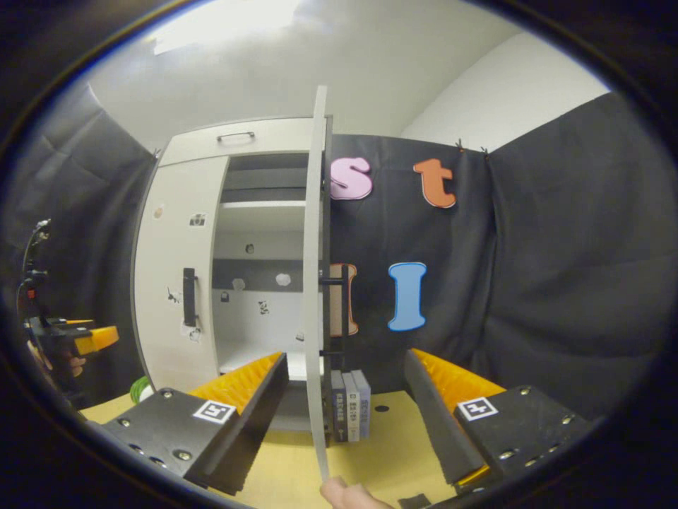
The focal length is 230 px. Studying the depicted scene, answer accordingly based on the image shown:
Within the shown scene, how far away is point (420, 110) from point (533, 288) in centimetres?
195.3

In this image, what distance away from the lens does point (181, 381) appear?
39.2 cm

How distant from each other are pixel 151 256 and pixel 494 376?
52.27 inches

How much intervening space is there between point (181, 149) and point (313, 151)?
547 millimetres

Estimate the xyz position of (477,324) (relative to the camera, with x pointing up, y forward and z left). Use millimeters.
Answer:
(-346, 820, -611)

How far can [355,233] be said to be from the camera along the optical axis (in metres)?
0.854

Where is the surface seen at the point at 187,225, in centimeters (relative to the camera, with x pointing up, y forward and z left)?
(8.0, 45.4, 36.5)

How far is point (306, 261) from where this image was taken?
23.0cm

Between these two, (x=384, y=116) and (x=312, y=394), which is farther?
(x=384, y=116)

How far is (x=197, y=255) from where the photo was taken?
0.447 metres

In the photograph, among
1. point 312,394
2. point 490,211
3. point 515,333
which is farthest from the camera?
point 490,211

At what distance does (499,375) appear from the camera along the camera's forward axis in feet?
2.142

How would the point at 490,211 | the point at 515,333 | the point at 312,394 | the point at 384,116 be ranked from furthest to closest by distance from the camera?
the point at 384,116, the point at 490,211, the point at 515,333, the point at 312,394

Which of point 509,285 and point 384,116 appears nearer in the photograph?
point 509,285

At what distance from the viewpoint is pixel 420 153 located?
0.921 metres

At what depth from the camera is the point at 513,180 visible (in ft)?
2.419

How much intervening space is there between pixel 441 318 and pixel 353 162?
83.2 centimetres

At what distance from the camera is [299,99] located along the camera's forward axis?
1.488 metres

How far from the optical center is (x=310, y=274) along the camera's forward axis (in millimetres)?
228

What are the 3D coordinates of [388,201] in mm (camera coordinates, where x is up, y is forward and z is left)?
(245, 875, -200)

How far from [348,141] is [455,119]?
93.1cm

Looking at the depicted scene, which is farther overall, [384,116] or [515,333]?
[384,116]

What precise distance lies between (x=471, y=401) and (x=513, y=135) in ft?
4.195
